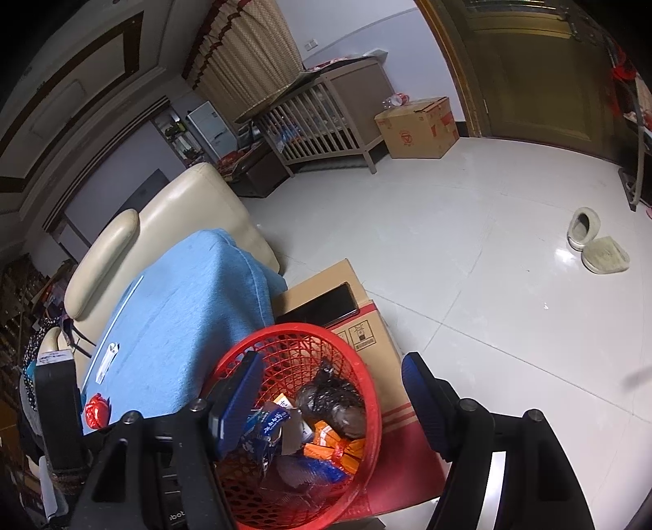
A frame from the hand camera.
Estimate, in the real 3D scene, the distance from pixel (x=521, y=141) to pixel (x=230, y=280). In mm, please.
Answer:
Around 2068 mm.
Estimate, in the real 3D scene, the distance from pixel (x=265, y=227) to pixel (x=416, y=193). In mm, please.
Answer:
Around 1253 mm.
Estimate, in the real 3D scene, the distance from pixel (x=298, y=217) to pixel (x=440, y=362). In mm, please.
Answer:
Around 1456 mm.
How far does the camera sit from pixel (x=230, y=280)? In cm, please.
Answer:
38.3 cm from the camera.
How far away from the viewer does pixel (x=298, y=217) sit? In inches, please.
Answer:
Around 71.3 in.
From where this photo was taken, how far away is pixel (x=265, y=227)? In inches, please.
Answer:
That's 79.5 in.
